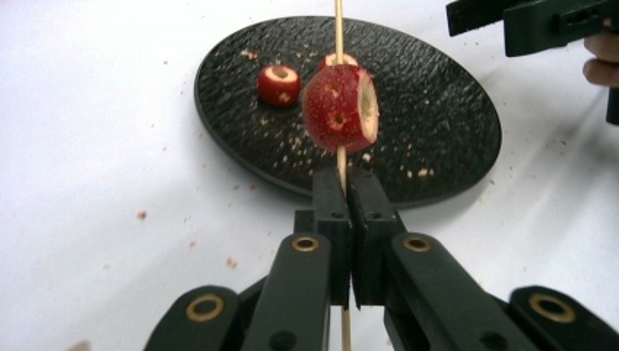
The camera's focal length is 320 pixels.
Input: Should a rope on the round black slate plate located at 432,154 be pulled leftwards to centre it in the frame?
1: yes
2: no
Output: 1
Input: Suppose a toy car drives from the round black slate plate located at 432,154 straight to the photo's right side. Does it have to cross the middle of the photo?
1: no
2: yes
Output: 1
